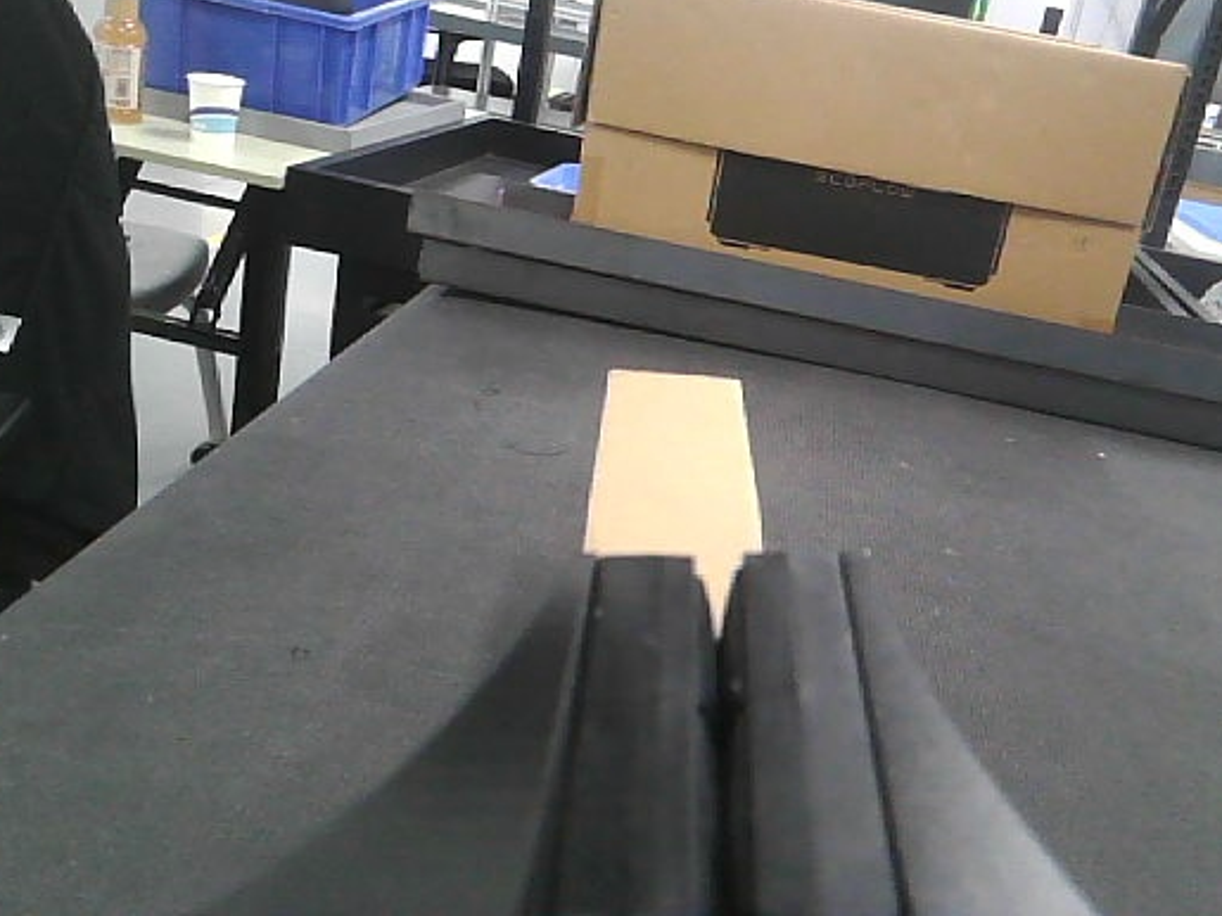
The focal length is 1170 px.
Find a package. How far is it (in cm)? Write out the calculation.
Pixel: (947, 157)
Edges: (590, 87), (1146, 198)
Apparent size = √((1146 − 590)² + (198 − 87)²) = 567 px
Physical size ≈ 44.9 cm
Distance = focal length × physical size / apparent size = 1170 × 44.9 / 567 = 92.7 cm
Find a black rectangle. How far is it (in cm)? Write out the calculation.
Pixel: (848, 217)
Edges: (713, 193), (1000, 248)
Apparent size = √((1000 − 713)² + (248 − 193)²) = 292 px
Physical size ≈ 23.7 cm
Distance = focal length × physical size / apparent size = 1170 × 23.7 / 292 = 95.0 cm
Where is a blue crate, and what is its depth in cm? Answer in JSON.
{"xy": [309, 62], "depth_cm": 155.3}
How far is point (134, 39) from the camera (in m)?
1.461
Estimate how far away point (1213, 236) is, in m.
2.206
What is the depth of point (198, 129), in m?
1.461
